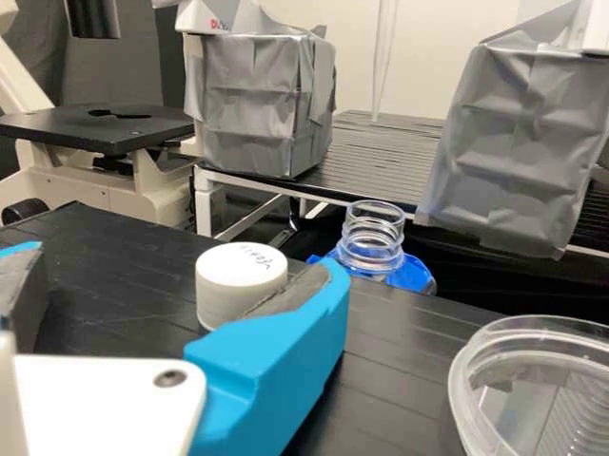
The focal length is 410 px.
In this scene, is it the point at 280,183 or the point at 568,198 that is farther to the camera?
the point at 280,183

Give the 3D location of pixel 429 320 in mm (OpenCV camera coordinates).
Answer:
(56, 41, 185)

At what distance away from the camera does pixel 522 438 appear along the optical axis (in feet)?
0.483

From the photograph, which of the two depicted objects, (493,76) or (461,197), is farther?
(461,197)

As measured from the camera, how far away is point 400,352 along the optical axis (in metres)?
0.165

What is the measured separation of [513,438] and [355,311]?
0.074 m

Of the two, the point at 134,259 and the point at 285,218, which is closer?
the point at 134,259

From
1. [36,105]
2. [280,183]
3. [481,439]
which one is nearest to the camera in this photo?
[481,439]

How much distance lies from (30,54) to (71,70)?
0.105 meters

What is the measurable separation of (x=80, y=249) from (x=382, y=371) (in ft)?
0.571

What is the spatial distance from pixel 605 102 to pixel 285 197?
41.9 centimetres

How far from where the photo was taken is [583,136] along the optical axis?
0.783 feet

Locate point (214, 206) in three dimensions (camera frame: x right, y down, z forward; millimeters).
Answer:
(-89, -22, 414)

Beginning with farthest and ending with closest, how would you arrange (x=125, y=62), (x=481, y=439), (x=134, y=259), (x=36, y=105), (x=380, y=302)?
(x=125, y=62), (x=36, y=105), (x=134, y=259), (x=380, y=302), (x=481, y=439)

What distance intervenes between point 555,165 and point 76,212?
11.90 inches

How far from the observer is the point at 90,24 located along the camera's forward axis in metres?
0.407

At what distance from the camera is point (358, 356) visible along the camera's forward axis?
0.530 ft

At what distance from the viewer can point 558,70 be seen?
232mm

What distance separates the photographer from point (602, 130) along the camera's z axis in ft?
0.769

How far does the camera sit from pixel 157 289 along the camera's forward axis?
19.6 cm

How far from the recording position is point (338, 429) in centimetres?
13.2

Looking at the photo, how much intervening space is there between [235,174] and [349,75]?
74.7 centimetres

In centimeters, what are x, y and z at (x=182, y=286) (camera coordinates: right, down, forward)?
(-5.8, 2.8, 20.0)
